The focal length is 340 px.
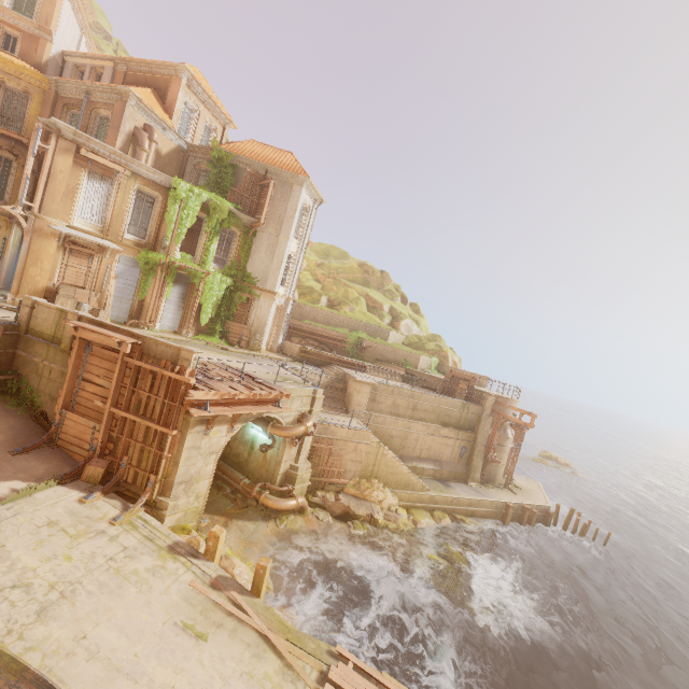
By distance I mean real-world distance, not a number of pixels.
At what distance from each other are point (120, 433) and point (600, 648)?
23.0 m

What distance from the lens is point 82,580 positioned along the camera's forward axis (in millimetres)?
8648

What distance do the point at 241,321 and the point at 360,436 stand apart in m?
12.0

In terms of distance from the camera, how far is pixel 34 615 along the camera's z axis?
7551mm

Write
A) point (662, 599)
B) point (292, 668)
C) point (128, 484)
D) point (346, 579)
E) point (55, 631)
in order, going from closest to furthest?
point (55, 631) < point (292, 668) < point (128, 484) < point (346, 579) < point (662, 599)

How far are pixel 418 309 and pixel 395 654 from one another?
3751cm

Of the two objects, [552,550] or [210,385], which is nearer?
[210,385]

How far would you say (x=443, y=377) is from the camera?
30844 millimetres

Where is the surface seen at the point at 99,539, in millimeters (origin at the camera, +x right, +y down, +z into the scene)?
(-7015, 5597, 9867)

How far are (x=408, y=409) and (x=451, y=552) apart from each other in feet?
28.8

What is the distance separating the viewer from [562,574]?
21672mm

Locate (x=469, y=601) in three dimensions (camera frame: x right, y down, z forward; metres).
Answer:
(5.81, 11.90, 15.97)

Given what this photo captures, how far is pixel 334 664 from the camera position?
950cm

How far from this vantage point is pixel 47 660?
6.94m

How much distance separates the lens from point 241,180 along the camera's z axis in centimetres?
2431

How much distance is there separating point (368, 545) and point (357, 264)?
33851mm

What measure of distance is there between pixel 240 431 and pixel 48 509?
9.18 metres

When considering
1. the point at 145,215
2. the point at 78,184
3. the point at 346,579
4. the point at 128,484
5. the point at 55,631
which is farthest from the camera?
the point at 145,215

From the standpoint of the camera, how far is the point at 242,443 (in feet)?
60.9

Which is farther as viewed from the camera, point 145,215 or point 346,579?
point 145,215

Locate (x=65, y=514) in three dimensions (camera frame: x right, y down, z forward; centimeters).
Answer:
(-824, 500, 1016)

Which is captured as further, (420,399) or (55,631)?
(420,399)

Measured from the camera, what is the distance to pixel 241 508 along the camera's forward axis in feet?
54.3
